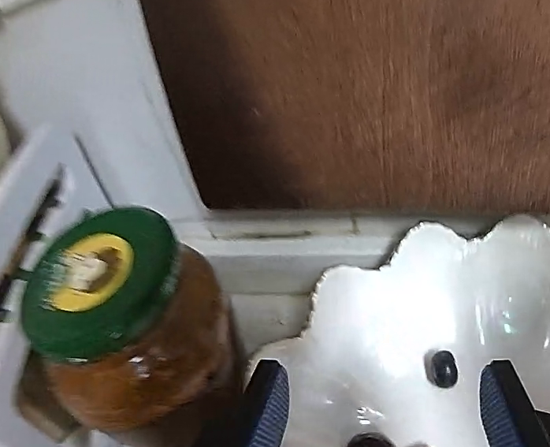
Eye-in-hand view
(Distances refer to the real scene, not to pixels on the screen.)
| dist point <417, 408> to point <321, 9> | 21.7 centimeters. |
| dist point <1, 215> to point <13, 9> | 12.7 centimeters. |
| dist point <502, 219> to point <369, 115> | 12.0 centimeters. |
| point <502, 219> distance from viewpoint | 27.5 centimeters. |
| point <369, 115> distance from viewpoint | 21.9 centimeters. |
